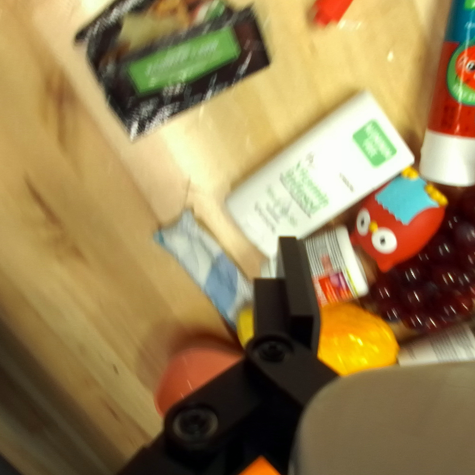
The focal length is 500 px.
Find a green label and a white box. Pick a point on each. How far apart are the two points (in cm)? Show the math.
Green label: at (375, 142), depth ≈ 30.1 cm
White box: at (259, 207), depth ≈ 33.1 cm
Offset across the image ≈ 7.7 cm
Depth offset = 33.1 − 30.1 = 3.0 cm
Total distance = √(offset across the image² + depth offset²) = √(7.7² + 3.0²) = 8.3 cm
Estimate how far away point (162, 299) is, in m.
0.41
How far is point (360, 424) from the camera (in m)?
0.07
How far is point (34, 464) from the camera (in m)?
0.53
